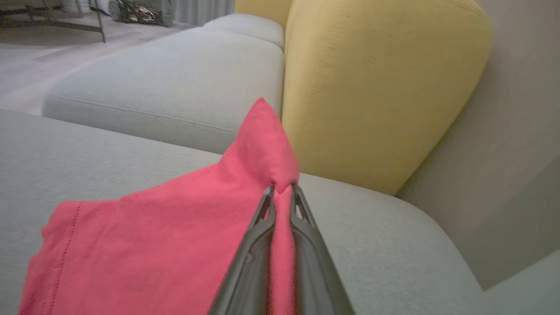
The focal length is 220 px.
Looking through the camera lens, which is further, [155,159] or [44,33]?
[44,33]

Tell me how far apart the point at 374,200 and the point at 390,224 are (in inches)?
2.19

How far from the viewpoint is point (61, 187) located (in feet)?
0.76

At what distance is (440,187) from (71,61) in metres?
2.07

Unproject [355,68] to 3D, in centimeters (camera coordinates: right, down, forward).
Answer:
(12.3, -17.5, 35.2)

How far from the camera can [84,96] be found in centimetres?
46.1

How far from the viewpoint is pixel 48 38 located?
1592 mm

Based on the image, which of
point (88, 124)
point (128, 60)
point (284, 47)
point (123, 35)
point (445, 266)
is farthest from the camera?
point (123, 35)

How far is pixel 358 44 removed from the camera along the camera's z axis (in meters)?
0.33

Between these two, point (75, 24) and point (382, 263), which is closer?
point (382, 263)

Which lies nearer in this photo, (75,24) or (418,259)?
(418,259)

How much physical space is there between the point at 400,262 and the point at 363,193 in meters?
0.14

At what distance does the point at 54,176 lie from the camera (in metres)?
0.24

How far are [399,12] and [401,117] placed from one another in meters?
0.17

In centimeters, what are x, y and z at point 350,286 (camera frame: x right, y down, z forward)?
(7.3, 11.7, 22.4)

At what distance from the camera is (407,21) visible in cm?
31.2

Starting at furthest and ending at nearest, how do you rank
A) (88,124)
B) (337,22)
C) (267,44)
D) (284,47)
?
(284,47)
(267,44)
(88,124)
(337,22)

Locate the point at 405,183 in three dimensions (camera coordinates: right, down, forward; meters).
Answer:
(0.308, 0.022, 0.527)

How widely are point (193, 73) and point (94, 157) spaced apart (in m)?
0.42

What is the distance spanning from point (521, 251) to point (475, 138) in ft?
0.70

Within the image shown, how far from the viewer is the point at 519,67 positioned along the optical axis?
12.85 inches

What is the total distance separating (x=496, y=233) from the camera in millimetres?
360

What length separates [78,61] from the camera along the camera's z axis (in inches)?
54.24
